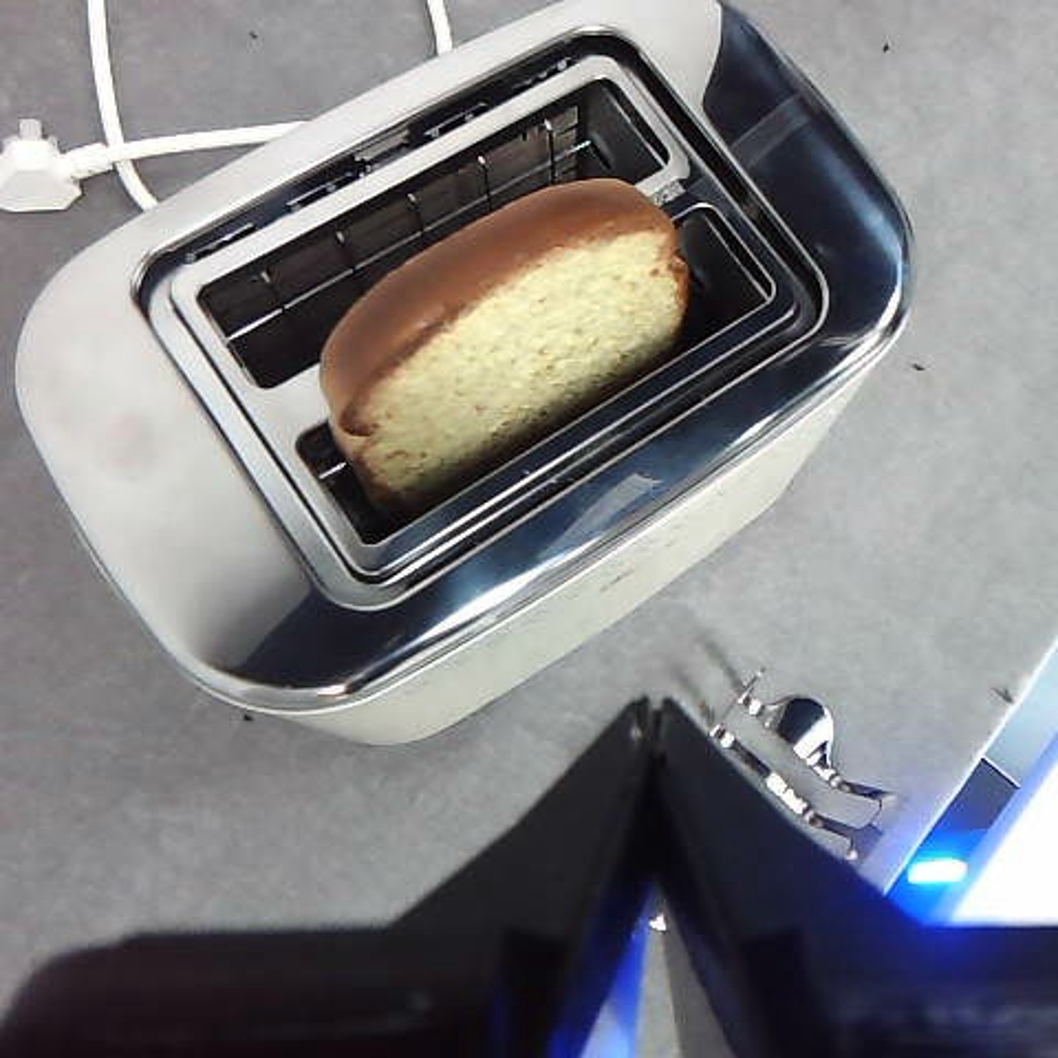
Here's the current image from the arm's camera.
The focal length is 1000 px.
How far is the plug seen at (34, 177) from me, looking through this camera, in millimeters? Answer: Estimated at 459 millimeters.
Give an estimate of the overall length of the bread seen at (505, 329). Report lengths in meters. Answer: Best guess, 0.100 meters.
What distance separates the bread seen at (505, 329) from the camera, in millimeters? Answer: 249 millimeters.
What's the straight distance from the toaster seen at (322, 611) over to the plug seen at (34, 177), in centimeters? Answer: I get 33.4 centimeters.
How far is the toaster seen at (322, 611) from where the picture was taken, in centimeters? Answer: Somewhere near 26.1 centimeters.
